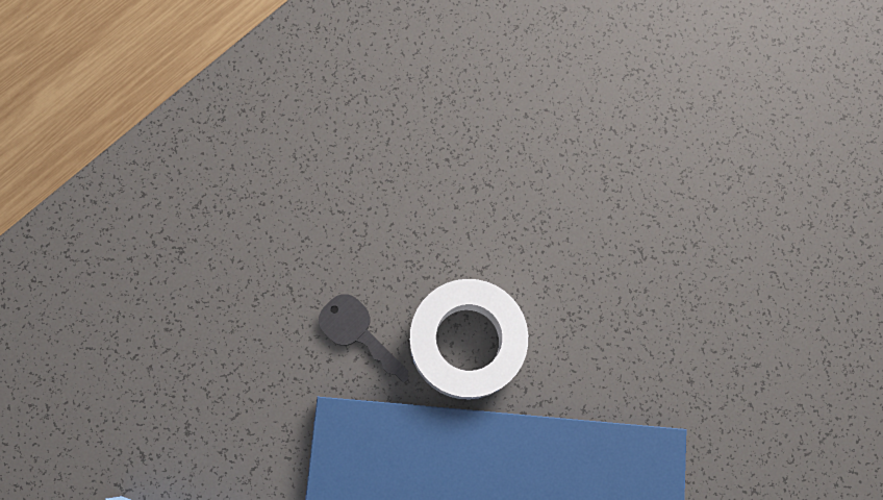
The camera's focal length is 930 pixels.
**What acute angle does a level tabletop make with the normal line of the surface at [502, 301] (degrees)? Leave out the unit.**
90

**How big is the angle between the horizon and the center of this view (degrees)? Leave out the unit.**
78

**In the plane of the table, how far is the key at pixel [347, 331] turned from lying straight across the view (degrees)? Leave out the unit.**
45

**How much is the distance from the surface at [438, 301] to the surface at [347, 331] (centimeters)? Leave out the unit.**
5

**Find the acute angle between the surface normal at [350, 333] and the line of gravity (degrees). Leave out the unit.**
0

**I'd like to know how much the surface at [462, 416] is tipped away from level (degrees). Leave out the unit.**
1

